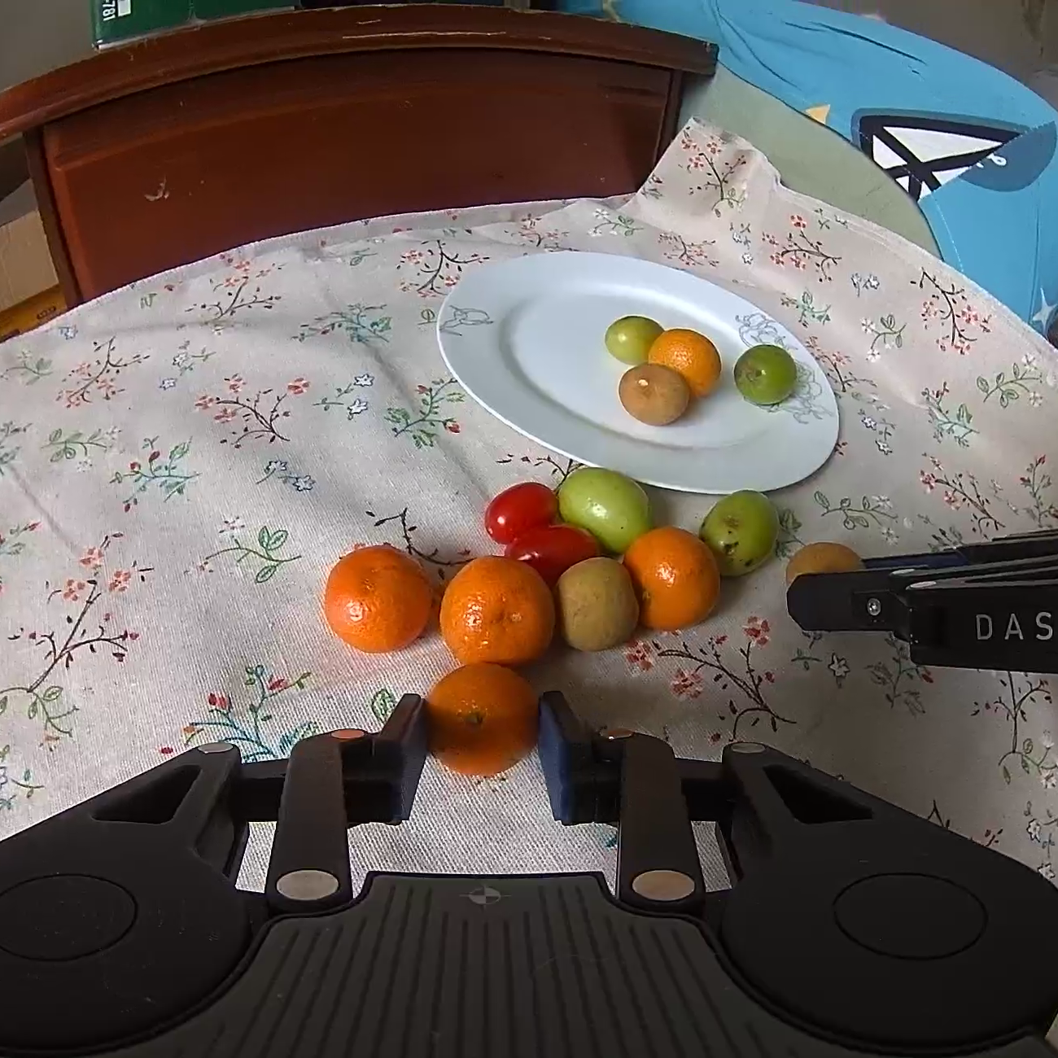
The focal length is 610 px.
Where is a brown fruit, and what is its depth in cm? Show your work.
Pixel: (655, 395)
Endpoints: (620, 381), (687, 406)
Apparent span = √((687 − 620)² + (406 − 381)²) = 72 px
Physical span ≈ 3.0 cm
Distance = focal length × physical span / apparent span = 610 × 3.0 / 72 = 25.4 cm
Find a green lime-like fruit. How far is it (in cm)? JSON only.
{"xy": [763, 373], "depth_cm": 25.0}
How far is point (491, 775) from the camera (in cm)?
15.0
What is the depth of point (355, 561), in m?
0.173
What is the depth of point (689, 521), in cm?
21.9
